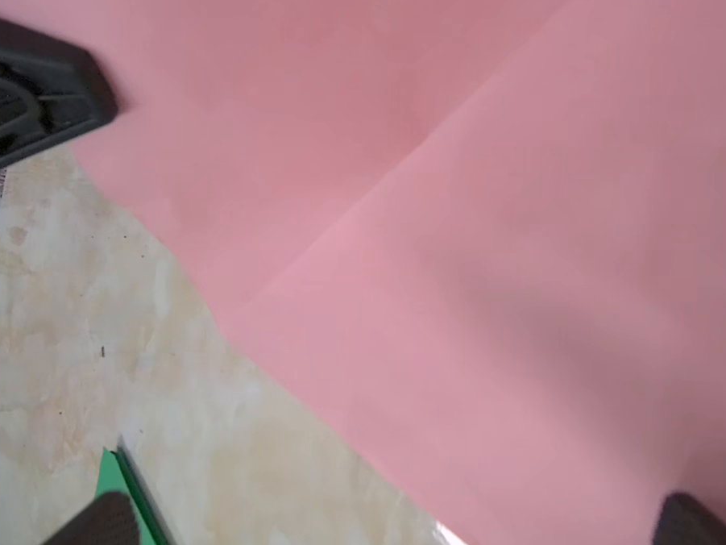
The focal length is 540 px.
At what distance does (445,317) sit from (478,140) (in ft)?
0.131

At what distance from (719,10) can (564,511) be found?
0.091m

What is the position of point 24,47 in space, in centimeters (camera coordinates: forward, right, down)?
(9.0, -5.6, -3.5)

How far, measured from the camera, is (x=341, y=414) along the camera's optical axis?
6.22 inches

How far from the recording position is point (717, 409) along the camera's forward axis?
0.294ft

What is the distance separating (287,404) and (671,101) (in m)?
0.134

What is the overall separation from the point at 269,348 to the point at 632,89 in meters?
0.132

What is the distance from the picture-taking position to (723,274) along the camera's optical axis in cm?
8.8

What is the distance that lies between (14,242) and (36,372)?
123mm

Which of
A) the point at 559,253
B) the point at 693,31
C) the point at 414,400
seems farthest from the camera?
the point at 414,400

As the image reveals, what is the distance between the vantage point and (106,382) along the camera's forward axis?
0.949 ft

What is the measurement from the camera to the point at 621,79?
95mm

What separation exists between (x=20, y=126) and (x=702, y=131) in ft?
0.406

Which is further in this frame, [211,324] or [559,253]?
[211,324]

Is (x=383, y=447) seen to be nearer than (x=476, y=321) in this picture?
No

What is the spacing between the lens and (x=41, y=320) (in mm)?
383

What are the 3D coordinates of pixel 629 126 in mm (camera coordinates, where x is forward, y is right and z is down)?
(96, 50, -26)

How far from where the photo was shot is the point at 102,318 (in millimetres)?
299

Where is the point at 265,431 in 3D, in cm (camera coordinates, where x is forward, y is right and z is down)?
(18.5, -3.2, 4.8)

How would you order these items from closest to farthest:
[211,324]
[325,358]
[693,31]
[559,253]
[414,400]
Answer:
[693,31]
[559,253]
[414,400]
[325,358]
[211,324]

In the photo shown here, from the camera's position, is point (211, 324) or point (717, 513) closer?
point (717, 513)

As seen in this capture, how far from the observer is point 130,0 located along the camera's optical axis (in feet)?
0.311

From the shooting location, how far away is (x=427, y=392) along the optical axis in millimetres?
135
